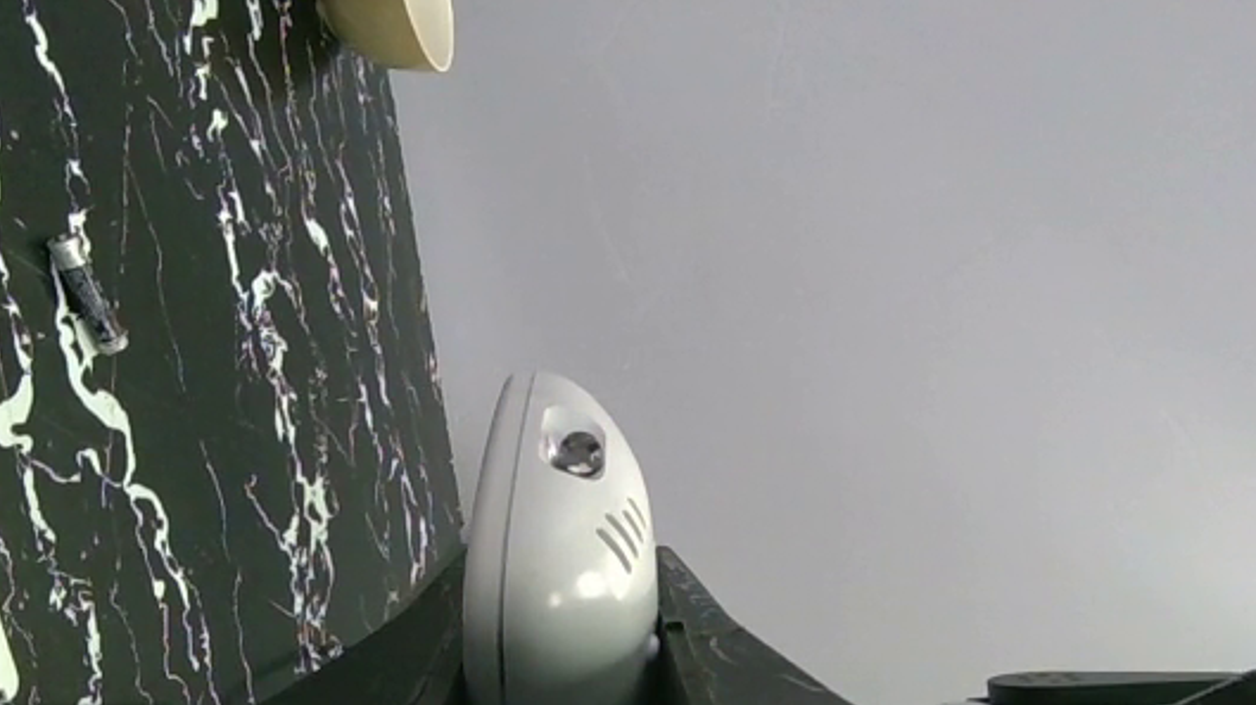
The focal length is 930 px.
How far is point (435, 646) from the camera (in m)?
0.099
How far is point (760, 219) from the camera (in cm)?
72.6
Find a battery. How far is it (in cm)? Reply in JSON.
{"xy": [89, 302], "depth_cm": 31.7}
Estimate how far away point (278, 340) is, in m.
0.467
